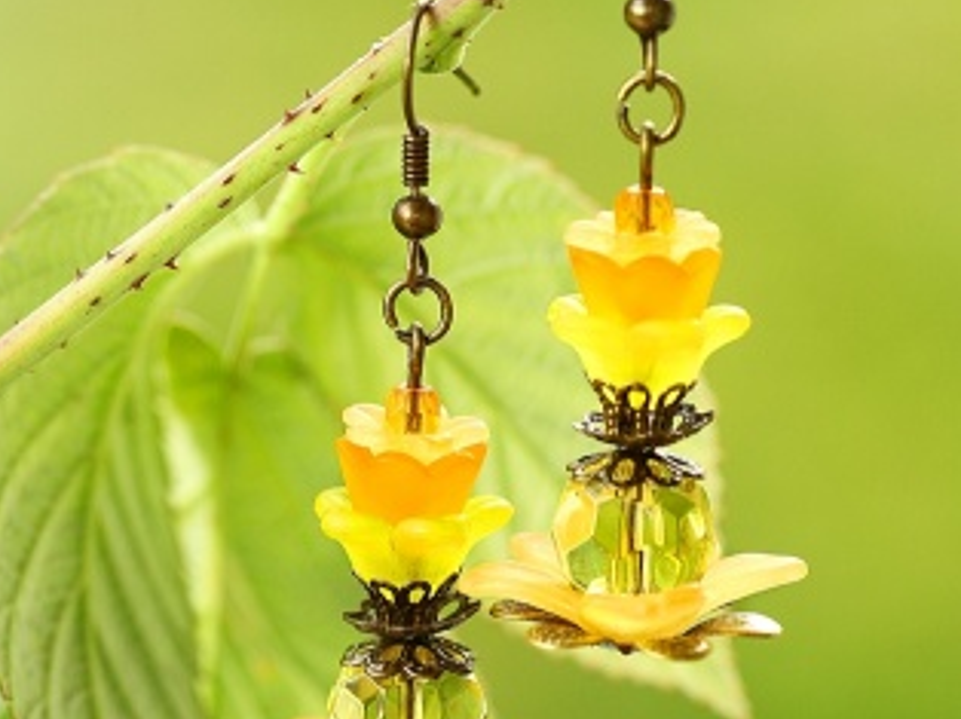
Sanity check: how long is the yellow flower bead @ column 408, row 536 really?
about 1.2 cm
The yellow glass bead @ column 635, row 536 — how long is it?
about 1.0 cm
